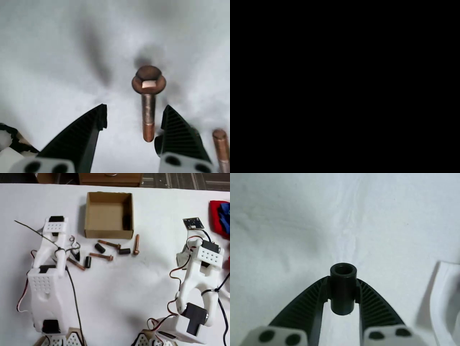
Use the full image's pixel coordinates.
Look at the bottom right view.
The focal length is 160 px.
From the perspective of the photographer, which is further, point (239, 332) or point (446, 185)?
point (239, 332)

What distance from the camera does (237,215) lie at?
157 millimetres

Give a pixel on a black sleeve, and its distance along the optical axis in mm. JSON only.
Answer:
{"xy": [344, 292], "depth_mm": 123}

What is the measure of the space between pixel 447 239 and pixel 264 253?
19.7cm

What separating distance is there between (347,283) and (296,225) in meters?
0.086

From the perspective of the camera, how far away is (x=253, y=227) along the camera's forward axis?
16.1 centimetres

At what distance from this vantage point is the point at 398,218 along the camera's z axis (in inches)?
6.68

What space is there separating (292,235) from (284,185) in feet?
0.156

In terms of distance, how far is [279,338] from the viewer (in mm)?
70

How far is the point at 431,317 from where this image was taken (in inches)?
7.56

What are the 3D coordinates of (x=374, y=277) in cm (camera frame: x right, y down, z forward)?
(2.9, 2.1, 18.4)

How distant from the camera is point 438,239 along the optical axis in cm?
17.8

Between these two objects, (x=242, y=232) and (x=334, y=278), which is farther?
(x=242, y=232)

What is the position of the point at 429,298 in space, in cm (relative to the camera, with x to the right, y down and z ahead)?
(9.7, 4.6, 19.4)

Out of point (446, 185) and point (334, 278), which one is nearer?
point (334, 278)

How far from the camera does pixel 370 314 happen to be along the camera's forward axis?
0.301 feet

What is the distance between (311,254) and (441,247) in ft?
0.471

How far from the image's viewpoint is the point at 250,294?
178 mm
